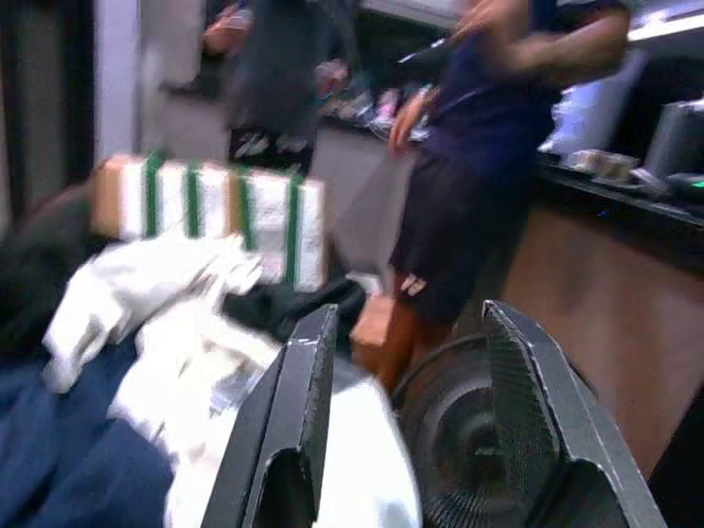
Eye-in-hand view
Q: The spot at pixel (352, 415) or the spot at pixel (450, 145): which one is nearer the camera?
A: The spot at pixel (352, 415)
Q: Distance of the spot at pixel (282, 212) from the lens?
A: 21.4 inches
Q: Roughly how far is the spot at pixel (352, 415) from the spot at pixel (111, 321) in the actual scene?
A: 8.6 inches
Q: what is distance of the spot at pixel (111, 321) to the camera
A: 14.7 inches
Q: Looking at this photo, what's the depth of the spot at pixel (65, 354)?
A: 13.4 inches
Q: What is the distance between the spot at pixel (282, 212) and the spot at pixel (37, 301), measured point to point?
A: 10.4 inches
